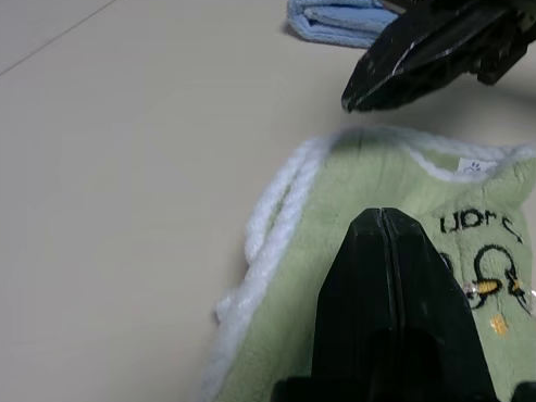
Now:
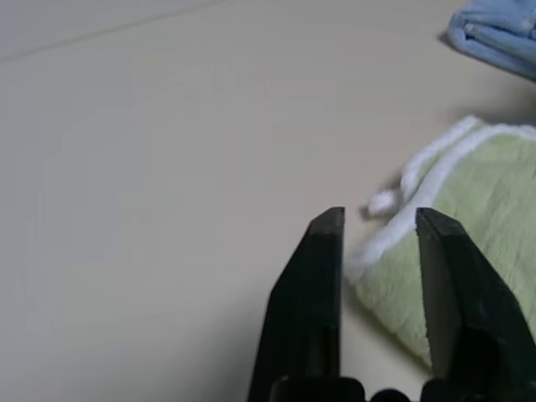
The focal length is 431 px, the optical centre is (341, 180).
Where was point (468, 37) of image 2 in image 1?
[311, 23]
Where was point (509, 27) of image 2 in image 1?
[349, 2]
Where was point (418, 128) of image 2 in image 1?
[268, 164]
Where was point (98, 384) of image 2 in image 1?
out of view
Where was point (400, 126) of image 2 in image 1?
[247, 168]
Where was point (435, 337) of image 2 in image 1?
on the gripper
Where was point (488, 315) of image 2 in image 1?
on the gripper
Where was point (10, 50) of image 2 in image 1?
out of view
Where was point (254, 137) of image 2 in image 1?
[72, 250]
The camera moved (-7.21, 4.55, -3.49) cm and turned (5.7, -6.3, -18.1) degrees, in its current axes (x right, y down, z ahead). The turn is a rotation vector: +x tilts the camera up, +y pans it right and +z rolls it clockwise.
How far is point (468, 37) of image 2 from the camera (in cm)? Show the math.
Same point in image 1: (311, 23)
Lens distortion: small
Without the rotation = (311, 23) rotated by (-5.7, 6.3, 18.1) degrees = (400, 75)
Disparity in x = 400 − 468 = -68 px
Pixels from centre = 400 − 341 = 59 px
Depth = (focal length × move right − pixels from centre × move ahead) / disparity = (431 × (-7.21) − 59 × (-3.49)) / (-68) = (-3107.51 − (-205.91)) / (-68) = -2901.6 / (-68) = 42.7 cm
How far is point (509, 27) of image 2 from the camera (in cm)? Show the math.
Same point in image 1: (349, 2)
Lens distortion: small
Without the rotation = (349, 2) rotated by (-5.7, 6.3, 18.1) degrees = (442, 66)
Disparity in x = 442 − 509 = -67 px
Pixels from centre = 442 − 341 = 101 px
Depth = (focal length × move right − pixels from centre × move ahead) / disparity = (431 × (-7.21) − 101 × (-3.49)) / (-67) = (-3107.51 − (-352.49)) / (-67) = -2755.02 / (-67) = 41.1 cm
